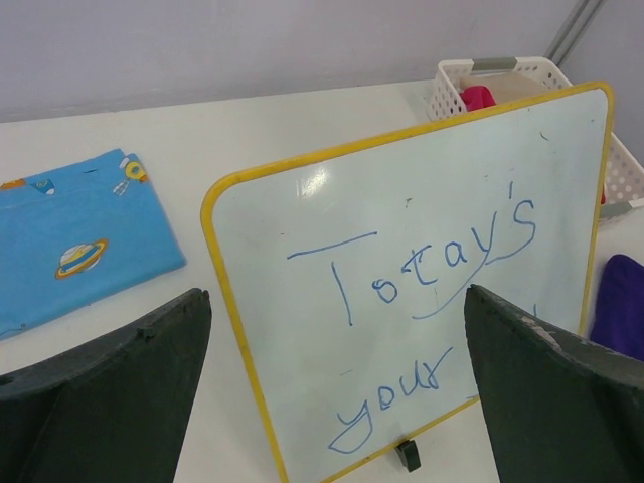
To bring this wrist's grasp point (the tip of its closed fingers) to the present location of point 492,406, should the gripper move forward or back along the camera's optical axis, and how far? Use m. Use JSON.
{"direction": "back", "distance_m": 0.030}

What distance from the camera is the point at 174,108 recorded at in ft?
1.993

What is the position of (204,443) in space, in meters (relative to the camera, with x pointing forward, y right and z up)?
(0.388, -0.104, -0.179)

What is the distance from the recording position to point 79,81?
1.824ft

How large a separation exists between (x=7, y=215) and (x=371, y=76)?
1.764ft

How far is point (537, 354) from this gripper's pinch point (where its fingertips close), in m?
0.072

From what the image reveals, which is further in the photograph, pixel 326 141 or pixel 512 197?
pixel 326 141

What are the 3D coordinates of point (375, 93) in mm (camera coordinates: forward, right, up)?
(688, 87, 236)

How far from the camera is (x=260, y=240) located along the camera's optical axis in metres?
0.265

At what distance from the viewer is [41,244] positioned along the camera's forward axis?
462 millimetres

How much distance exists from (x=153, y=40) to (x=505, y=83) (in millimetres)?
477

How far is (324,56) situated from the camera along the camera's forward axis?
64.8cm

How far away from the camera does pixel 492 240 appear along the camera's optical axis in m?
0.348

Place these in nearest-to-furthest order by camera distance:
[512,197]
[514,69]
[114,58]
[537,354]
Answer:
[537,354]
[512,197]
[114,58]
[514,69]

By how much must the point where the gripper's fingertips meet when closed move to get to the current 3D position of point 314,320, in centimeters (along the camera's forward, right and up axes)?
(15.3, -1.0, -3.6)

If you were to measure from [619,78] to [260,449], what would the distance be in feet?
2.596

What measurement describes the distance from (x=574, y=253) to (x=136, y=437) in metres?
0.414

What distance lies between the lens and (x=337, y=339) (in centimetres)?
31.6

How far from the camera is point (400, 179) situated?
291 millimetres

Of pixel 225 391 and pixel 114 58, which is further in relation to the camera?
pixel 114 58

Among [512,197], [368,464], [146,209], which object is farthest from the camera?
[146,209]

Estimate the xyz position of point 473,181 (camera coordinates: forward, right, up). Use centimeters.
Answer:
(31.8, 11.3, 4.4)

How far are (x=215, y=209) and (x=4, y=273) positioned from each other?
0.322 metres

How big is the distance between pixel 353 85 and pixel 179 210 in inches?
14.48

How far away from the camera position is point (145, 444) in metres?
0.100

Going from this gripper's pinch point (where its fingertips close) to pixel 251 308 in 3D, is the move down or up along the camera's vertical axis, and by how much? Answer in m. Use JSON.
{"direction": "down", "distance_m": 0.023}

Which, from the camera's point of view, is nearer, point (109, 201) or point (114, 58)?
point (109, 201)
